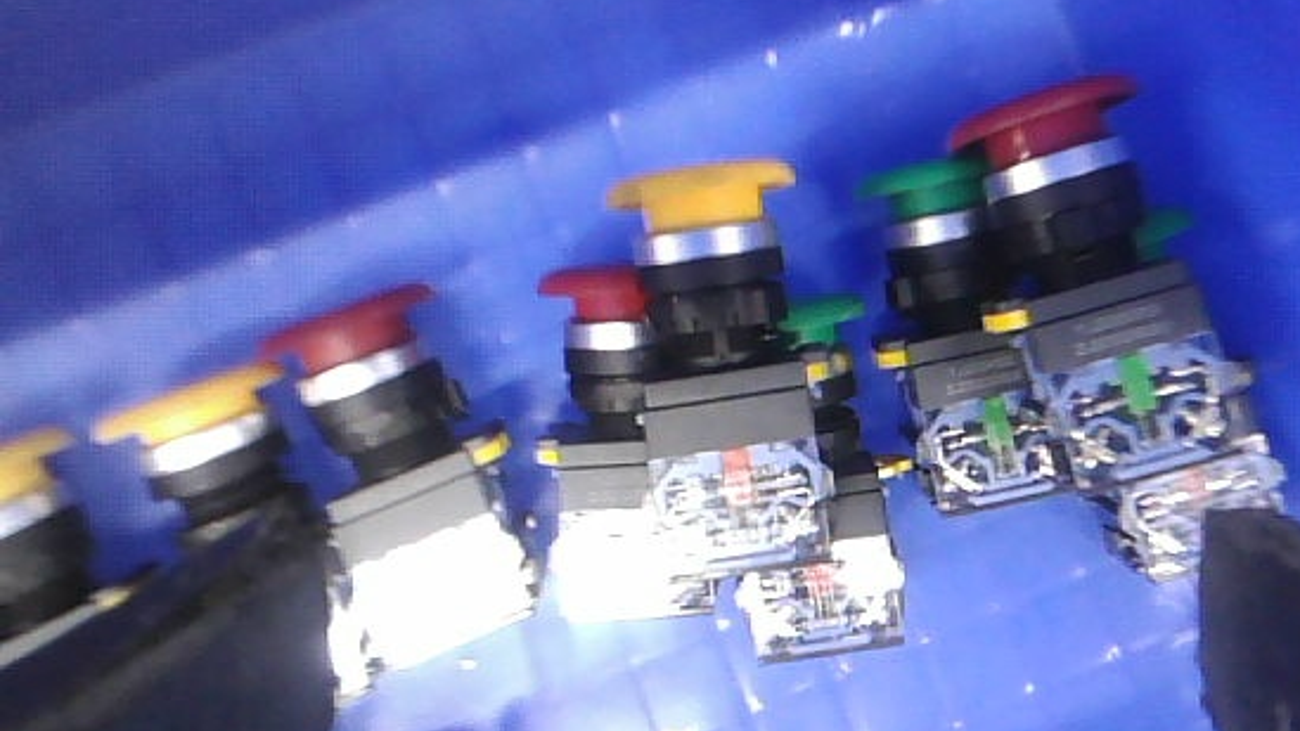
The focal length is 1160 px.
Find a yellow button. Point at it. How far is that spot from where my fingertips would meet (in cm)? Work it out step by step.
Where the fingertips would meet: pixel (755, 663), depth ≈ 11.6 cm
Yellow button: pixel (699, 188), depth ≈ 21.3 cm
Forward = object depth − fingertip depth = 21.3 − 11.6 = 9.7 cm
Right of the fingertips ≈ -1.1 cm
Down from the fingertips ≈ -5.9 cm
Total distance = √(forward² + right² + down²) = √(9.7² + (-1.1)² + (-5.9)²) = 11.4 cm
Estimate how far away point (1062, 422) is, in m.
0.21
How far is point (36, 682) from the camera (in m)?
0.08
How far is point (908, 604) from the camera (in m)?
0.26
